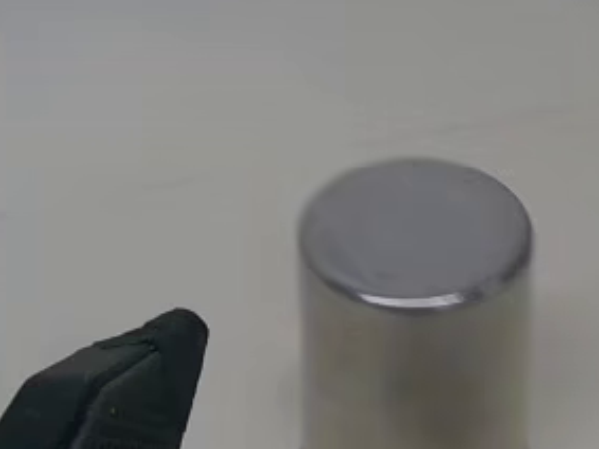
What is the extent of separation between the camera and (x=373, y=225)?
160 mm

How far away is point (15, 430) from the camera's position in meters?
0.073

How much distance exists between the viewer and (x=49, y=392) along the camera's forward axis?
7.8 centimetres

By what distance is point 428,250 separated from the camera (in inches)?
6.05

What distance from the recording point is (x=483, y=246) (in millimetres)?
154

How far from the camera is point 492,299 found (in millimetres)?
149

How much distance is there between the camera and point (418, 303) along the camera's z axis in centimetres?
14.5

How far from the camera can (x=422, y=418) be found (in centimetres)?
16.0

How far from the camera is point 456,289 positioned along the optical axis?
0.146m
